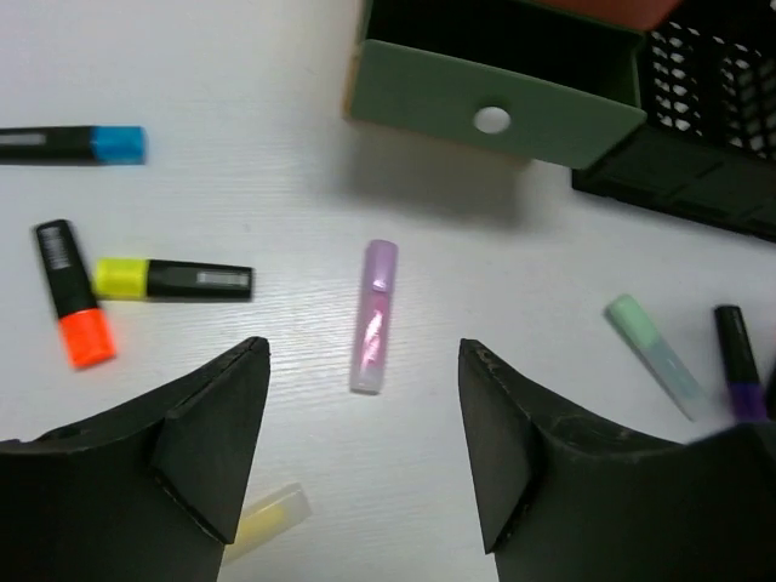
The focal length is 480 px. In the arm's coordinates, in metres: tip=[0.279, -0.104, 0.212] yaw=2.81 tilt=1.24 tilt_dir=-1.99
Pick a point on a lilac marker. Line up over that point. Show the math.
Lilac marker: pixel (374, 315)
Where the gripper would land: (302, 414)
Gap right in the picture ≈ 0.047 m
Gap up in the picture ≈ 0.072 m
Picture right, in the arm's axes = (cos(yaw), sin(yaw)) = (cos(2.81), sin(2.81)) = (-0.946, 0.326)
Picture up, in the arm's axes = (-sin(yaw), cos(yaw)) = (-0.326, -0.946)
Move = gap right × picture right + gap up × picture up = 0.047 × (-0.946, 0.326) + 0.072 × (-0.326, -0.946) = (-0.068, -0.053) m
Target = tip + move = (0.279, -0.104) + (-0.068, -0.053) = (0.211, -0.157) m
Length of the move = √((-0.068)² + (-0.053)²) = 0.086 m
Lined up before moving (within 0.02 m)? 0.086 ≥ 0.02, so no
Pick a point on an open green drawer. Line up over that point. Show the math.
Open green drawer: pixel (497, 109)
Where the gripper would land: (302, 414)
Gap right in the picture ≈ 0.099 m
Gap up in the picture ≈ 0.178 m
Picture right, in the arm's axes = (cos(yaw), sin(yaw)) = (cos(2.81), sin(2.81)) = (-0.946, 0.326)
Picture up, in the arm's axes = (-sin(yaw), cos(yaw)) = (-0.326, -0.946)
Move = gap right × picture right + gap up × picture up = 0.099 × (-0.946, 0.326) + 0.178 × (-0.326, -0.946) = (-0.152, -0.136) m
Target = tip + move = (0.279, -0.104) + (-0.152, -0.136) = (0.127, -0.240) m
Length of the move = √((-0.152)² + (-0.136)²) = 0.204 m
Lined up before moving (within 0.02 m)? 0.204 ≥ 0.02, so no
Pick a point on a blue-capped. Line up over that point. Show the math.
Blue-capped: pixel (73, 144)
Where the gripper would land: (302, 414)
Gap right in the picture ≈ -0.180 m
Gap up in the picture ≈ 0.184 m
Picture right, in the arm's axes = (cos(yaw), sin(yaw)) = (cos(2.81), sin(2.81)) = (-0.946, 0.326)
Picture up, in the arm's axes = (-sin(yaw), cos(yaw)) = (-0.326, -0.946)
Move = gap right × picture right + gap up × picture up = -0.180 × (-0.946, 0.326) + 0.184 × (-0.326, -0.946) = (0.110, -0.233) m
Target = tip + move = (0.279, -0.104) + (0.110, -0.233) = (0.389, -0.337) m
Length of the move = √(0.110² + (-0.233)²) = 0.258 m
Lined up before moving (within 0.02 m)? 0.258 ≥ 0.02, so no
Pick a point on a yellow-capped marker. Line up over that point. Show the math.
Yellow-capped marker: pixel (176, 279)
Where the gripper would land: (302, 414)
Gap right in the picture ≈ -0.095 m
Gap up in the picture ≈ 0.088 m
Picture right, in the arm's axes = (cos(yaw), sin(yaw)) = (cos(2.81), sin(2.81)) = (-0.946, 0.326)
Picture up, in the arm's axes = (-sin(yaw), cos(yaw)) = (-0.326, -0.946)
Move = gap right × picture right + gap up × picture up = -0.095 × (-0.946, 0.326) + 0.088 × (-0.326, -0.946) = (0.061, -0.114) m
Target = tip + move = (0.279, -0.104) + (0.061, -0.114) = (0.340, -0.218) m
Length of the move = √(0.061² + (-0.114)²) = 0.129 m
Lined up before moving (within 0.02 m)? 0.129 ≥ 0.02, so no
